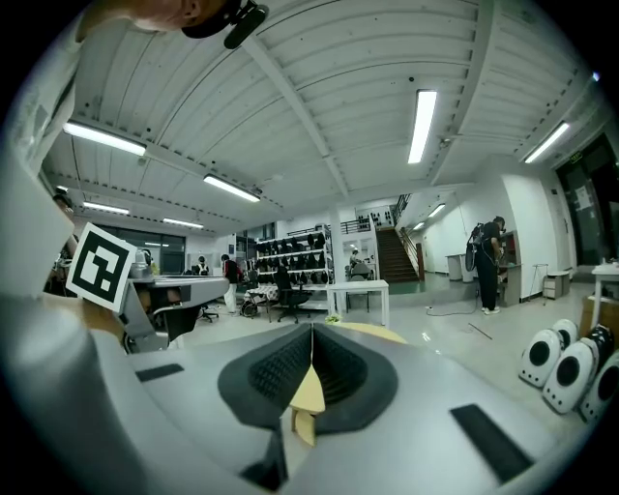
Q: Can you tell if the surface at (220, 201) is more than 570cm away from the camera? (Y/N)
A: N
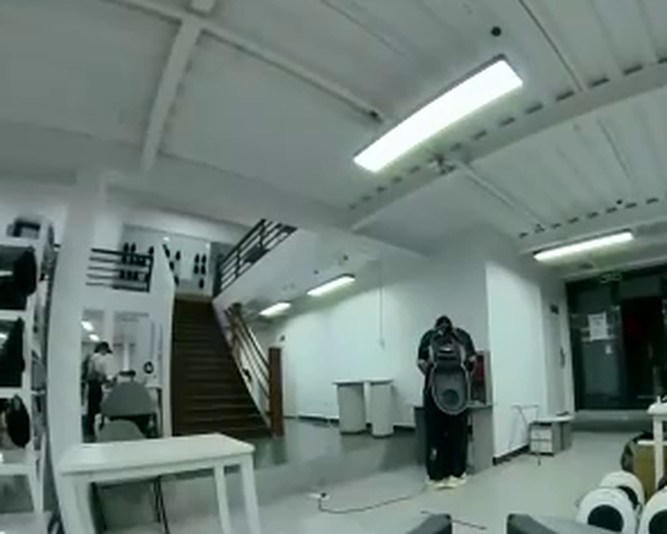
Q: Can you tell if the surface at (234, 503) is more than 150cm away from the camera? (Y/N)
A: Y
